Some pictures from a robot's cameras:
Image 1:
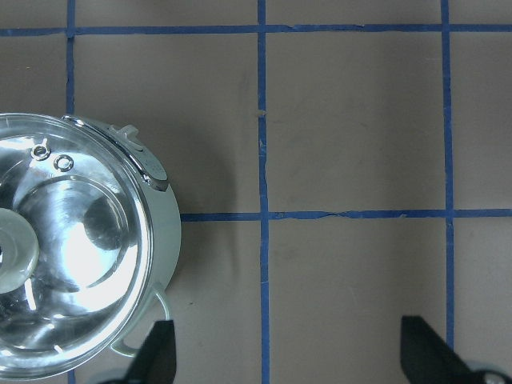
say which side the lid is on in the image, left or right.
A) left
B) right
A
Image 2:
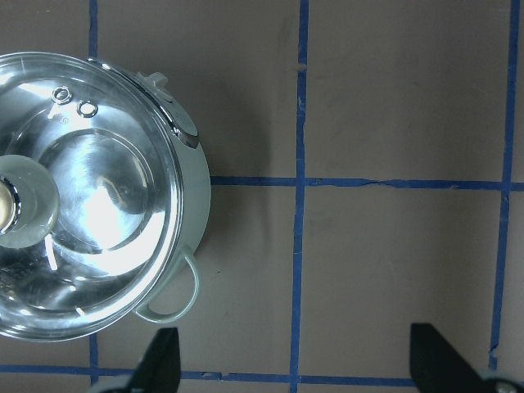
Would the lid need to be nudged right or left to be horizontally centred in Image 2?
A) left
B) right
B
